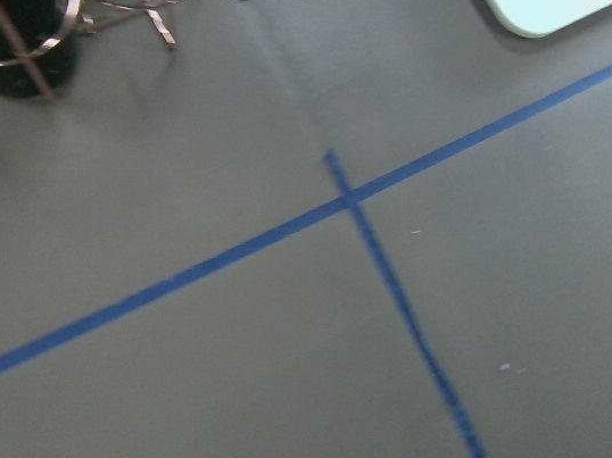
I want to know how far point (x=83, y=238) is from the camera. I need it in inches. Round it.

I'd say 13 in.

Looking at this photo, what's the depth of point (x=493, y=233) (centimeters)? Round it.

Point (x=493, y=233) sits about 40 cm away.

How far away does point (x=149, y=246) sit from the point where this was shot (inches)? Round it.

I'd say 13 in.

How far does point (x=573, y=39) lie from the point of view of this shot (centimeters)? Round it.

Approximately 46 cm.

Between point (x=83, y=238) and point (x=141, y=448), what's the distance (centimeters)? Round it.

That's roughly 13 cm.

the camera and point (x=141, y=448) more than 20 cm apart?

yep

